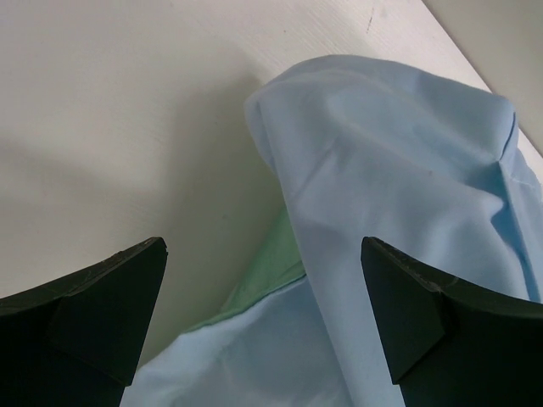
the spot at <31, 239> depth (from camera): 216 mm.
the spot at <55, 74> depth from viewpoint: 209 mm.
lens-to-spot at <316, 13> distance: 292 mm.
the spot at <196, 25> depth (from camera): 246 mm.
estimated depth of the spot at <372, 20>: 323 mm.
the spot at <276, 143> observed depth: 193 mm.
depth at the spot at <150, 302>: 136 mm.
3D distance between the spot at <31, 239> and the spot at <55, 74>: 108 mm.
